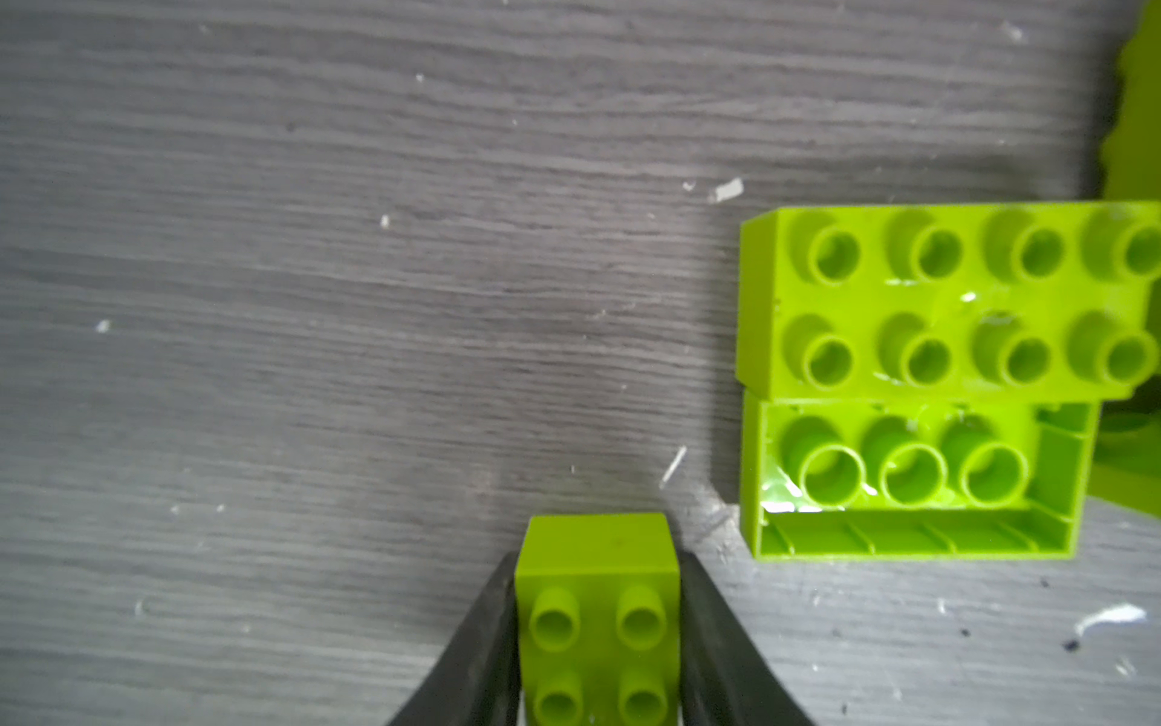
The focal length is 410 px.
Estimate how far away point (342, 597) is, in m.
0.10
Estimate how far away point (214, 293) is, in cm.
8.9
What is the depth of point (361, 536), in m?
0.10
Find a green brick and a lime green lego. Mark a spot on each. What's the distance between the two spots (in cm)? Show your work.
Green brick: at (904, 480), depth ≈ 8.4 cm
Lime green lego: at (977, 304), depth ≈ 6.9 cm
Gap across the image ≈ 3.3 cm
Depth gap = 8.4 - 6.9 = 1.5 cm
Total distance = sqrt(gap across the image^2 + depth gap^2) = sqrt(3.3^2 + 1.5^2) = 3.6 cm
